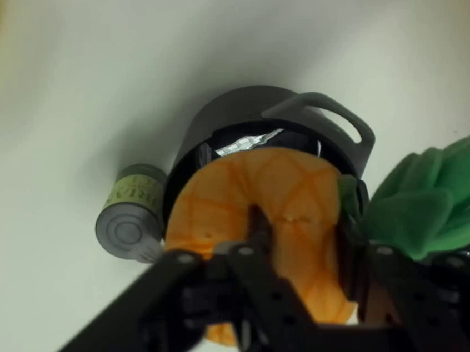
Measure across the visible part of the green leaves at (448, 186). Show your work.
Physical span ≈ 3.5 cm
Endpoints: (436, 148), (468, 243)
Apparent span = √((468 - 436)² + (243 - 148)²) = 100 px
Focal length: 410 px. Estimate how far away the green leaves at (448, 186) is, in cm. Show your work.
Depth = focal length × physical span / apparent span = 410 × 3.5 / 100 = 14.3 cm
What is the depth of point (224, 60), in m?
0.280
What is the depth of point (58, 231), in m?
0.343
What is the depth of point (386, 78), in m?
0.285
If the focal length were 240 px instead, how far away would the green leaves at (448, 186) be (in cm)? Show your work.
Depth = focal length × physical span / apparent span = 240 × 3.5 / 100 = 8.4 cm
